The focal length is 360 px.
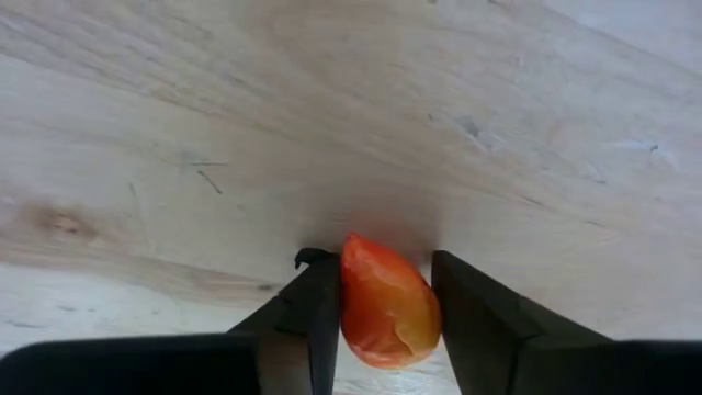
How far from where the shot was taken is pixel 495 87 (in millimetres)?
86

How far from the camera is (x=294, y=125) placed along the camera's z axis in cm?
8.6

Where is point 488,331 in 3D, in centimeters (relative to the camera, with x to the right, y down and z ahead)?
(2.7, 2.6, 7.0)

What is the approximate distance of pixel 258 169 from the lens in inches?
3.55

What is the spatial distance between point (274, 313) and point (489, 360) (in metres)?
0.04

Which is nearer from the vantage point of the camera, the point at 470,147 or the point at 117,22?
the point at 117,22

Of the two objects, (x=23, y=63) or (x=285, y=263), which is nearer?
(x=23, y=63)

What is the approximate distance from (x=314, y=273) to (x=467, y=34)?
6.7 cm

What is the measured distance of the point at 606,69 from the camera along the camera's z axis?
8.7 centimetres

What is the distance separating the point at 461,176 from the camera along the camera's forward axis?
0.10 metres

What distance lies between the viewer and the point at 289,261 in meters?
0.10

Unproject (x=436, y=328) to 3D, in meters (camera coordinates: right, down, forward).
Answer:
(0.021, 0.033, 0.093)

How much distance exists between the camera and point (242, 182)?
9.1cm

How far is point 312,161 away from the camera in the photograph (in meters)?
0.09

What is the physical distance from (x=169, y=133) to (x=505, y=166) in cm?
8.6

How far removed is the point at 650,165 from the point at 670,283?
0.05 m

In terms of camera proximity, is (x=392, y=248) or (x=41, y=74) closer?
(x=41, y=74)

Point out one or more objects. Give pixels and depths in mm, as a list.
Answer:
- small orange-yellow fruit [386,305]: 90 mm
